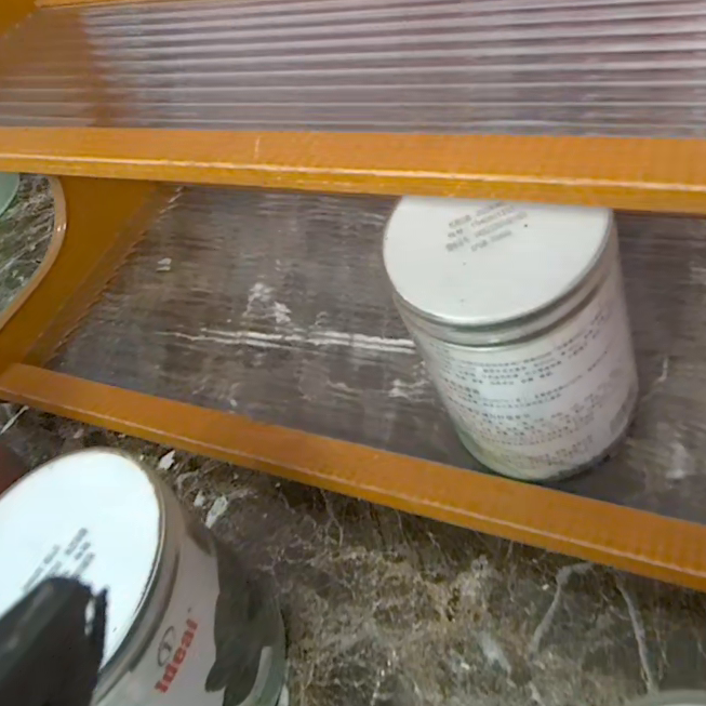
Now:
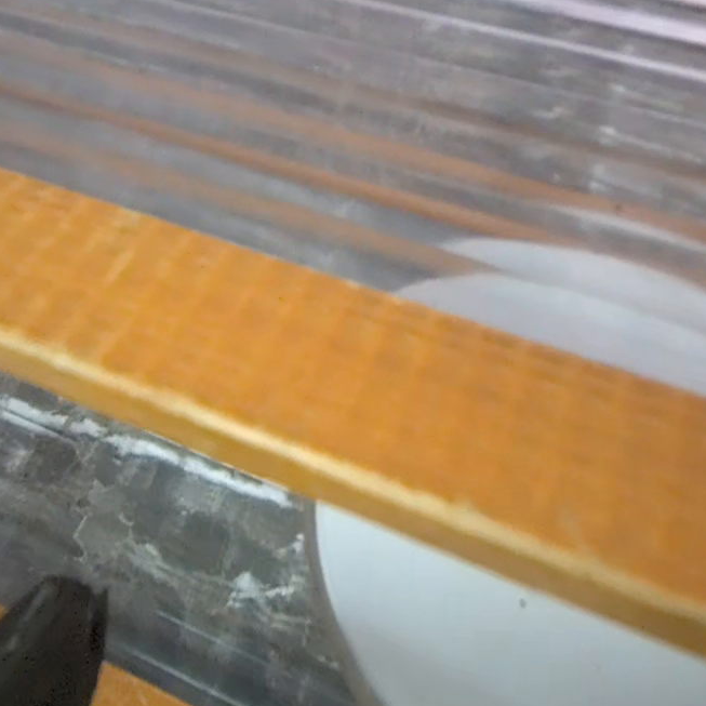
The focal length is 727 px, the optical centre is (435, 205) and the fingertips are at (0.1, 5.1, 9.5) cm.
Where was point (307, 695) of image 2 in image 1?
[436, 431]
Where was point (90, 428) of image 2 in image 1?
[296, 338]
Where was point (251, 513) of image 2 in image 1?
[393, 357]
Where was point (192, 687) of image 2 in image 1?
[374, 439]
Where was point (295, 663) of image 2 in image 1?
[428, 418]
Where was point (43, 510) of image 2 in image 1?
[278, 379]
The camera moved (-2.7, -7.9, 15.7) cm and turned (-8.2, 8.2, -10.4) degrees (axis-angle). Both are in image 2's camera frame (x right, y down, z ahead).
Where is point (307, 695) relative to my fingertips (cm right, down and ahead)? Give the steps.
Match in image 1: (436, 431)
Lens distortion: small
Without the rotation = (436, 431) rotated by (8.2, -8.2, 10.4) degrees = (302, 311)
Shift in y = 311 − 695 = -384 px
Pixels from centre = 311 − 205 = 106 px
Depth = (focal length × move down − pixels from centre × move ahead) ÷ shift = (727 × (-7.9) − 106 × 15.7) ÷ (-384) = (-5743.3 − 1664.2) ÷ (-384) = -7407.5 ÷ (-384) = 19.3 cm
Right of the camera ≈ -3.4 cm
Down from the camera ≈ 12.2 cm
From the fingertips = (right, down, depth) − fingertips = (-3.4, 12.2, 19.3) − (0.1, 5.1, 9.5) = (-3.5, 7.1, 9.8) cm
Between the fingers? no
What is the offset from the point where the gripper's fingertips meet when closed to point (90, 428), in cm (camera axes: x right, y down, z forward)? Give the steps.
Match in image 1: (296, 338)
Lens distortion: small
Without the rotation = (296, 338) rotated by (8.2, -8.2, 10.4) degrees = (174, 199)
Shift in y = 199 − 428 = -229 px
Pixels from centre = 199 − 205 = -6 px
Depth = (focal length × move down − pixels from centre × move ahead) ÷ shift = (727 × (-7.9) − (-6) × 15.7) ÷ (-229) = (-5743.3 − (-94.2)) ÷ (-229) = -5649.1 ÷ (-229) = 24.7 cm
Right of the camera ≈ -11.7 cm
Down from the camera ≈ 7.1 cm
From the fingertips = (right, down, depth) − fingertips = (-11.7, 7.1, 24.7) − (0.1, 5.1, 9.5) = (-11.8, 2.0, 15.2) cm
Between the fingers? no
